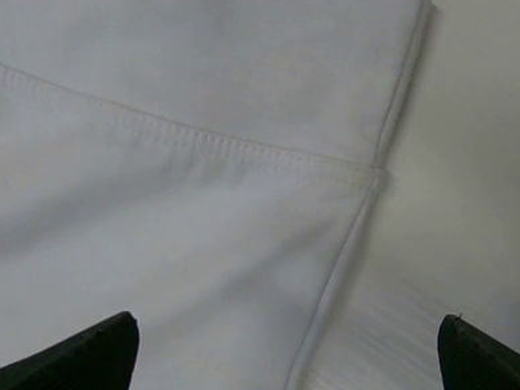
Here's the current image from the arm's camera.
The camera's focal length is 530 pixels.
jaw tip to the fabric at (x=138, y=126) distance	11 cm.
